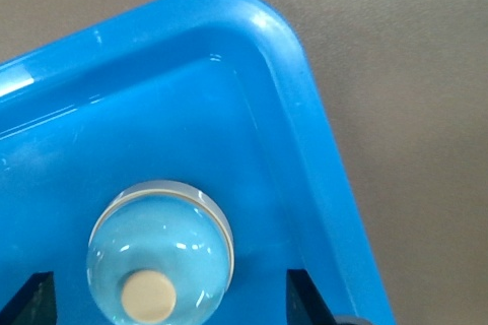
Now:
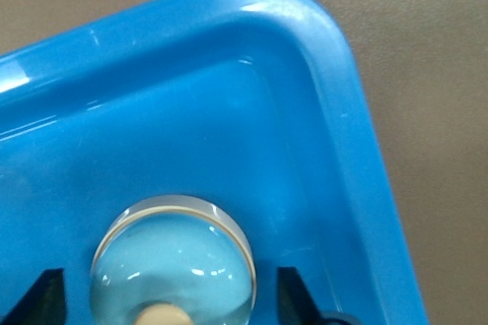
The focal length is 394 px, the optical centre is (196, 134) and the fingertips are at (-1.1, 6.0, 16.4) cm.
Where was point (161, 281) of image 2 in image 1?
[147, 252]
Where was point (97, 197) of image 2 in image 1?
[93, 184]
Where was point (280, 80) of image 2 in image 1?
[249, 76]
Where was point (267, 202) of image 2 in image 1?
[243, 188]
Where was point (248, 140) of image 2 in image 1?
[224, 131]
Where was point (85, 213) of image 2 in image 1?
[83, 199]
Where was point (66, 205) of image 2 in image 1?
[66, 192]
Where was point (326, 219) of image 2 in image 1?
[293, 202]
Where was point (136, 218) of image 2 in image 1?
[127, 200]
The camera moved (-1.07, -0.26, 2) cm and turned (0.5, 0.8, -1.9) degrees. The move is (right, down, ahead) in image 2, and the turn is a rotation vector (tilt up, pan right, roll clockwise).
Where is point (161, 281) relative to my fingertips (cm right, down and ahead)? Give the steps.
Match in image 1: (147, 252)
Lens distortion: small
Corrected for the turn = (147, 252) rotated by (-0.5, -0.8, 1.9) degrees = (137, 254)
Disparity in y = 254 − 281 = -27 px
Pixels from centre = 254 − 134 = 120 px
Depth = (focal length × move down − pixels from centre × move ahead) ÷ disparity = (394 × (-0.26) − 120 × 2) ÷ (-27) = (-102.44 − 240) ÷ (-27) = -342.44 ÷ (-27) = 12.7 cm
Right of the camera = (x − centre x) × depth ÷ focal length = (161 − 196) × 12.7 ÷ 394 = -1.1 cm
Down from the camera = (y − centre y) × depth ÷ focal length = (281 − 134) × 12.7 ÷ 394 = 4.7 cm
From the fingertips = (right, down, depth) − fingertips = (-1.1, 4.7, 12.7) − (-1.1, 6.0, 16.4) = (0.0, -1.3, -3.7) cm
Would closing now pinch that exact spot? maybe
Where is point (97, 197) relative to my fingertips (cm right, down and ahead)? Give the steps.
Match in image 1: (93, 184)
Lens distortion: small
Corrected for the turn = (93, 184) rotated by (-0.5, -0.8, 1.9) degrees = (85, 184)
Disparity in y = 184 − 197 = -13 px
Pixels from centre = 184 − 134 = 50 px
Depth = (focal length × move down − pixels from centre × move ahead) ÷ disparity = (394 × (-0.26) − 50 × 2) ÷ (-13) = (-102.44 − 100) ÷ (-13) = -202.44 ÷ (-13) = 15.6 cm
Right of the camera = (x − centre x) × depth ÷ focal length = (97 − 196) × 15.6 ÷ 394 = -3.9 cm
Down from the camera = (y − centre y) × depth ÷ focal length = (197 − 134) × 15.6 ÷ 394 = 2.5 cm
From the fingertips = (right, down, depth) − fingertips = (-3.9, 2.5, 15.6) − (-1.1, 6.0, 16.4) = (-2.8, -3.5, -0.8) cm
Would closing now pinch that exact spot? no
